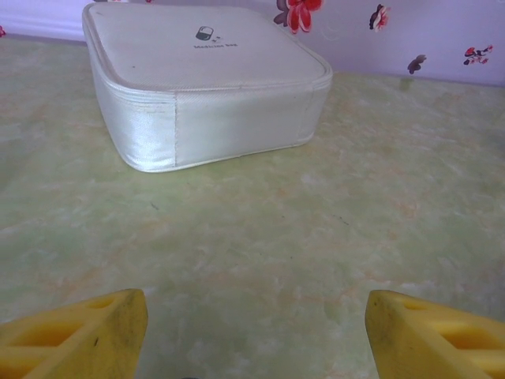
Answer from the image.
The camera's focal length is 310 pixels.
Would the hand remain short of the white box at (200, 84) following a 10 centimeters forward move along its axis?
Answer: yes
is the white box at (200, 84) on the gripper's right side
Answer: no
